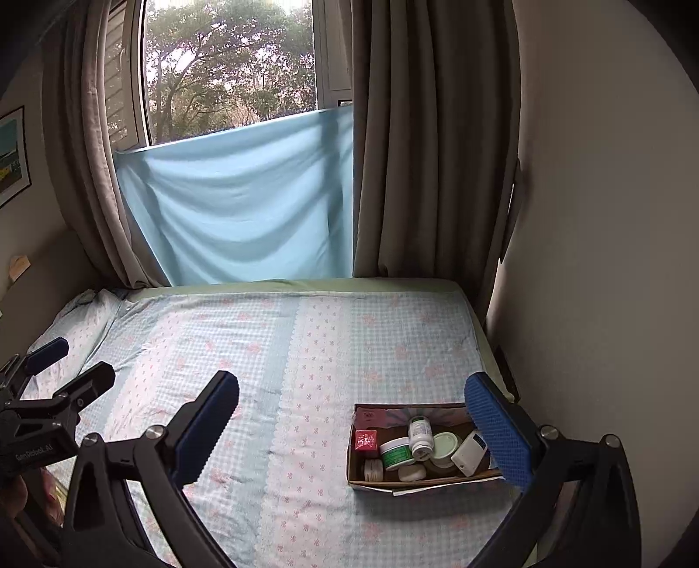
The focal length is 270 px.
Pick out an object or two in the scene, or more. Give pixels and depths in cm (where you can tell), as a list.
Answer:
- white pill bottle (420,433): 46.6 cm
- blue cloth (245,197): 103.5 cm
- green-labelled jar (397,452): 46.3 cm
- pale green lid (445,445): 45.8 cm
- wall (612,262)
- white flat bottle (470,452): 41.5 cm

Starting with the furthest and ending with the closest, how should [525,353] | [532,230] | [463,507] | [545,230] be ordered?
[525,353]
[532,230]
[545,230]
[463,507]

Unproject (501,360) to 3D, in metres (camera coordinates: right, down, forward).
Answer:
(0.585, 0.240, 0.905)

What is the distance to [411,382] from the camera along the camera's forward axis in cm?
65.9

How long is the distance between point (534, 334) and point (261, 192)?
1.156 m

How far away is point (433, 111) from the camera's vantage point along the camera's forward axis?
2.106 ft

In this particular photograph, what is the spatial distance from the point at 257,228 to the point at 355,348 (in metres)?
0.731

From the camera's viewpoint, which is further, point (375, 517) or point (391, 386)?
point (391, 386)

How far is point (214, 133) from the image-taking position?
85.8 cm

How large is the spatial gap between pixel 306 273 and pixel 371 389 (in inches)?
29.88

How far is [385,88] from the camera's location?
60.2 centimetres

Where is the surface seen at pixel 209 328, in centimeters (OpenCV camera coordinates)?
(-49.3, 10.5, 84.5)

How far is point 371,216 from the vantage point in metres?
0.890

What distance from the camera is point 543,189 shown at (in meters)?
0.585

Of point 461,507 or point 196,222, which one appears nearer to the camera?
point 461,507

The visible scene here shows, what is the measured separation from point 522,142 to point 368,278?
0.779m

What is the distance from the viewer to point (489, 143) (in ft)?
2.180

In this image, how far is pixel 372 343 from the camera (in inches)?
30.33
